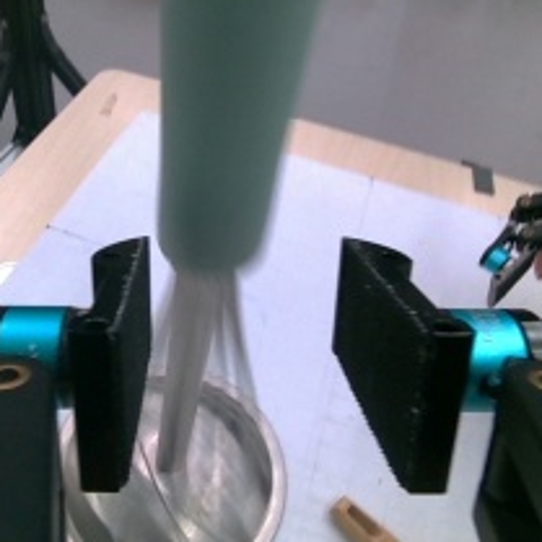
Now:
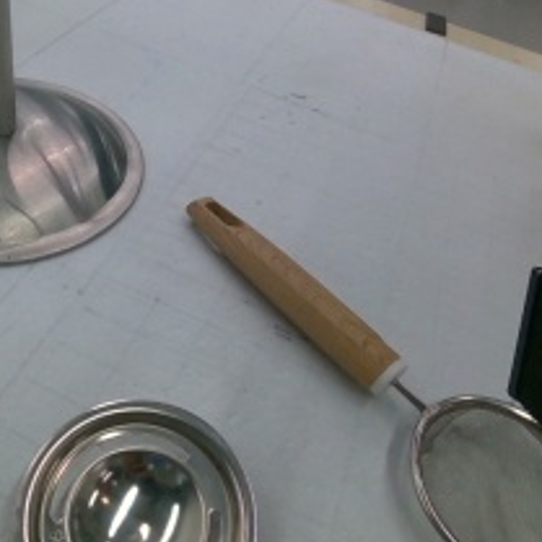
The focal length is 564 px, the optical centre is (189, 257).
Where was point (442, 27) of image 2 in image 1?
[489, 183]
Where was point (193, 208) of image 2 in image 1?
[336, 514]
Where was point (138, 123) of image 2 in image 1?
[265, 400]
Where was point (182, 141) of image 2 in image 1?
[305, 415]
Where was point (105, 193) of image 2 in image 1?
[261, 495]
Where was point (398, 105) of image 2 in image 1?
hidden
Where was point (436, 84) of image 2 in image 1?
hidden
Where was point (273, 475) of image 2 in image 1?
out of view
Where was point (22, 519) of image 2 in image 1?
out of view
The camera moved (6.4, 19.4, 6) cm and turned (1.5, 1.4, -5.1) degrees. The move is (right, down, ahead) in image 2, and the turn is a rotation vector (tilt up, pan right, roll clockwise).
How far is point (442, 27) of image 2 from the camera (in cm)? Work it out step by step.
In image 1: (489, 183)
Lens distortion: small
Without the rotation = (489, 183) rotated by (-1.5, -1.4, 5.1) degrees = (475, 225)
Disparity in y = 225 − 27 = 198 px
Pixels from centre = 225 − 257 = -32 px
Depth = (focal length × move down − pixels from centre × move ahead) / disparity = (564 × 19.4 − (-32) × 6) / 198 = (10941.6 − (-192)) / 198 = 11133.6 / 198 = 56.2 cm
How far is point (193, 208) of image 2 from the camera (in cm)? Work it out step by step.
In image 1: (336, 514)
Lens distortion: small
Without the rotation = (336, 514) rotated by (-1.5, -1.4, 5.1) degrees = (299, 542)
Disparity in y = 542 − 208 = 334 px
Pixels from centre = 542 − 257 = 285 px
Depth = (focal length × move down − pixels from centre × move ahead) / disparity = (564 × 19.4 − 285 × 6) / 334 = (10941.6 − 1710) / 334 = 9231.6 / 334 = 27.6 cm
